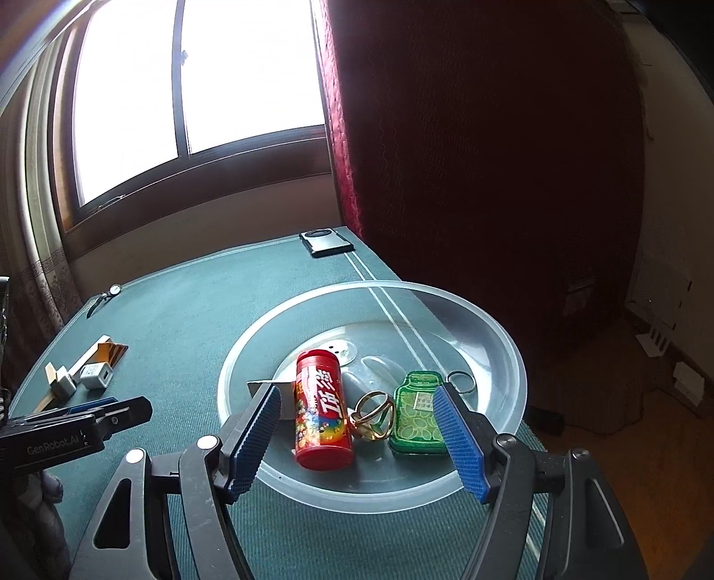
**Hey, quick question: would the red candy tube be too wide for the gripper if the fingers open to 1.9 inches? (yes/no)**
No.

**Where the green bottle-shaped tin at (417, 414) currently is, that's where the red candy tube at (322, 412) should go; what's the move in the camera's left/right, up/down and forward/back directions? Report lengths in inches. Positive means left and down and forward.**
(-2.3, +0.1, +0.1)

